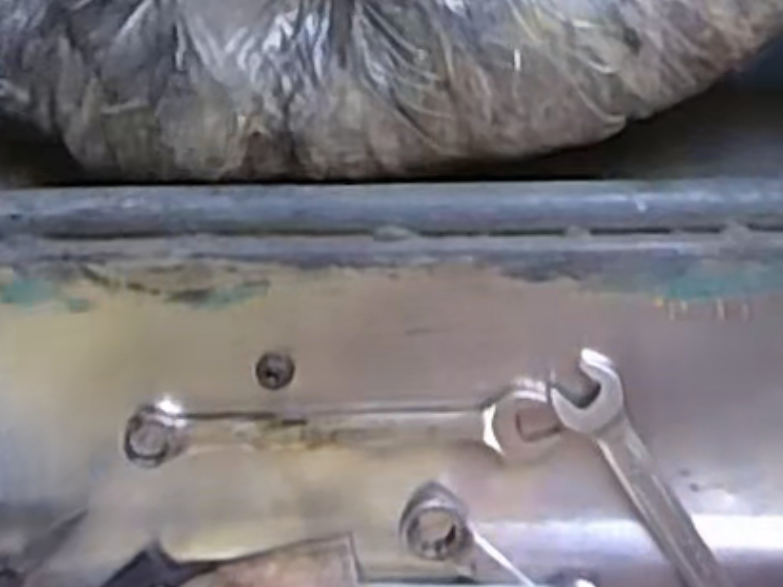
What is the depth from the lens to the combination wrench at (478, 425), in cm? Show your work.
Edge pixels: (124, 427), (559, 422)
True span parallel to the image plane ≈ 14.9 cm
Span in pixels = √((559 - 124)² + (427 - 422)²) = 435 px
Focal length ≈ 1250 px
Distance = focal length · true span / span in pixels = 1250 · 14.9 / 435 = 42.8 cm
